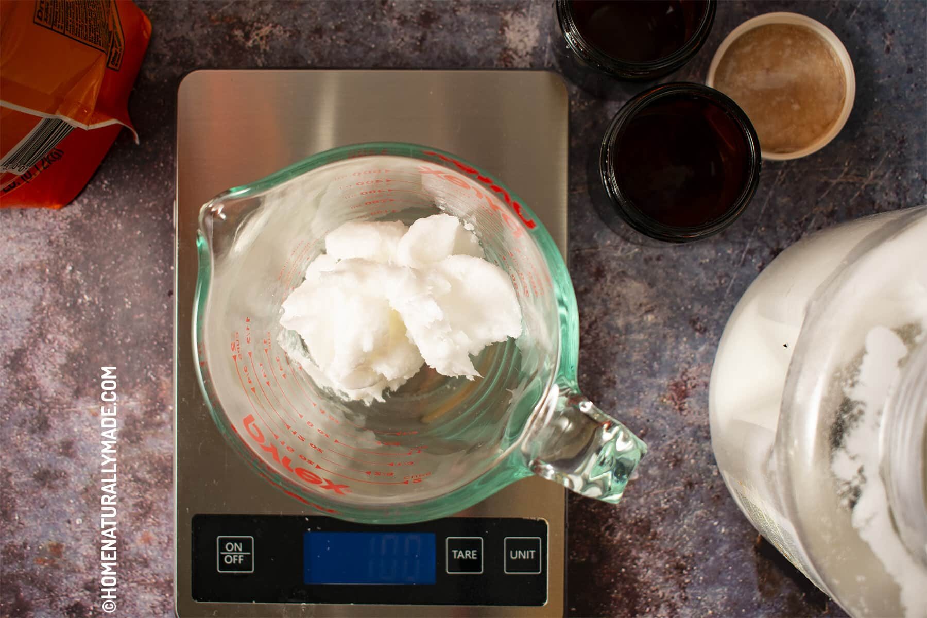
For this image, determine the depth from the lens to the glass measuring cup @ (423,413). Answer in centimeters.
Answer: ~31 centimeters
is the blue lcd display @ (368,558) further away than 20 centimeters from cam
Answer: yep
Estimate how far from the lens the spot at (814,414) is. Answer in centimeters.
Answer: ~26 centimeters
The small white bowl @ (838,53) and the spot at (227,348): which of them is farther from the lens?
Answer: the small white bowl @ (838,53)
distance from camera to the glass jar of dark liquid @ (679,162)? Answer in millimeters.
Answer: ~347 millimeters
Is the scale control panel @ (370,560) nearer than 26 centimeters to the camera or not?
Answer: nope
